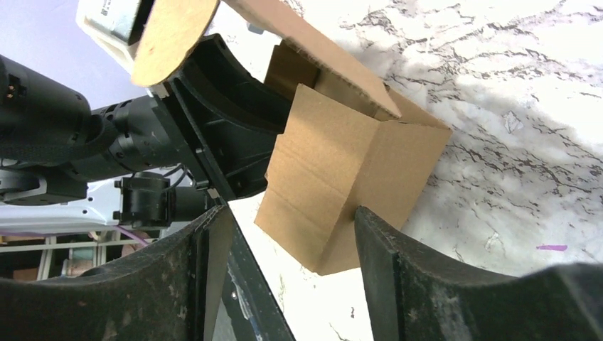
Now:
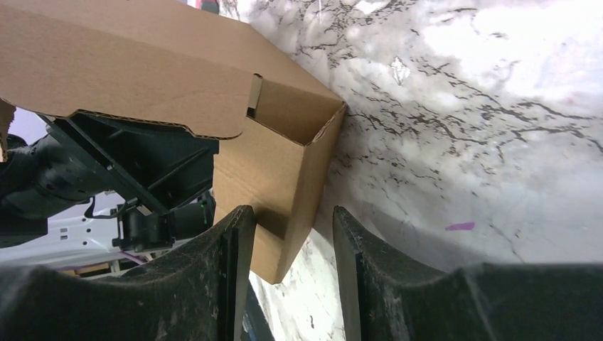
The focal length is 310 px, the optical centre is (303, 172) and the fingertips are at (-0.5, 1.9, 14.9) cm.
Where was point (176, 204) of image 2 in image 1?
[243, 194]
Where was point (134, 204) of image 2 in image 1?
[205, 186]
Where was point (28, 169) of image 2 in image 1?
[115, 137]
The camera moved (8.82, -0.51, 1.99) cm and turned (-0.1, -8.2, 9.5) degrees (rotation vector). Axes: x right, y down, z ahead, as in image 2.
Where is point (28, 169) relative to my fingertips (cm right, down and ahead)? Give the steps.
Match in image 1: (115, 137)
Lens distortion: small
Without the rotation = (115, 137) rotated by (0.1, 8.2, -9.5) degrees = (168, 165)
Parallax in x = 168 − 28 = 140 px
Pixels from centre = 168 − 303 = -135 px
Depth = (focal length × move right − pixels from centre × move ahead) ÷ parallax = (310 × 8.82 − (-135) × 1.99) ÷ 140 = (2734.2 − (-268.65)) ÷ 140 = 3002.85 ÷ 140 = 21.4 cm
Right of the camera ≈ -19.3 cm
Down from the camera ≈ -0.2 cm
Offset = (right, down, depth) − fingertips = (-19.3, -0.2, 21.4) − (-0.5, 1.9, 14.9) = (-18.8, -2.1, 6.5) cm
Between the fingers? no
